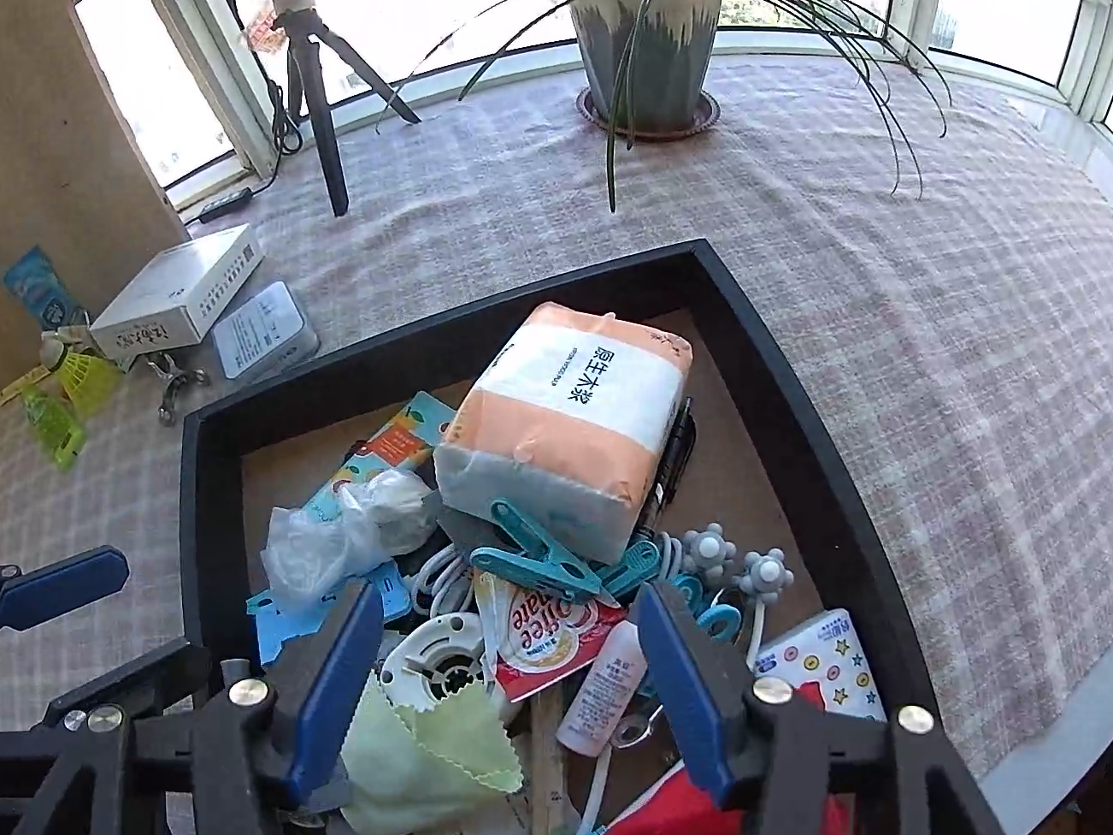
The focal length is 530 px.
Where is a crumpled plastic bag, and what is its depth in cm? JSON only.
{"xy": [337, 532], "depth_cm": 22.2}
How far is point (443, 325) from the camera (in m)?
0.266
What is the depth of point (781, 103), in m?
0.397
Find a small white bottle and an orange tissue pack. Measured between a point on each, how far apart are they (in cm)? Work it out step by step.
Small white bottle: pixel (606, 695), depth ≈ 18.0 cm
Orange tissue pack: pixel (568, 429), depth ≈ 19.7 cm
Gap across the image ≈ 10.0 cm
Depth gap = 19.7 − 18.0 = 1.7 cm
Total distance = √(gap across the image² + depth gap²) = √(10.0² + 1.7²) = 10.1 cm
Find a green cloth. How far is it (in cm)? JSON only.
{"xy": [422, 763], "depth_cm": 16.5}
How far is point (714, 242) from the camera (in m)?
0.322
